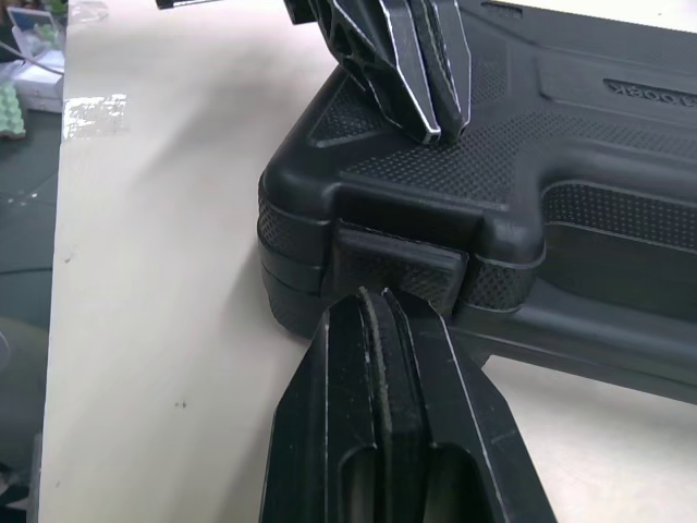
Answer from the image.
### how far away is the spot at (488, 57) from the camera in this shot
0.152 m.

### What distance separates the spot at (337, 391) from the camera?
0.062 m.

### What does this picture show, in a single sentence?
It shows black gripper fingers positioned around the latched corner of a black plastic case on a light-coloured table.

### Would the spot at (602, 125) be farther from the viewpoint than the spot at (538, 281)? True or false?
True.

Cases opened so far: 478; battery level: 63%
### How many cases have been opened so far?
478 cases

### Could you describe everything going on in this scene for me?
A black plastic case with textured panels and a recessed handle area sits on a pale tabletop. Two dark gripper parts with worn edges reach in, one from the top over the case and one from the bottom near the latch at its corner. Past the left edge of the table there is a dark floor with some blurry items, including something pale green and bumpy.

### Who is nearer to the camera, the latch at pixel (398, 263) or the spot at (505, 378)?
The latch at pixel (398, 263).

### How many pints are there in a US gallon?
8 pints

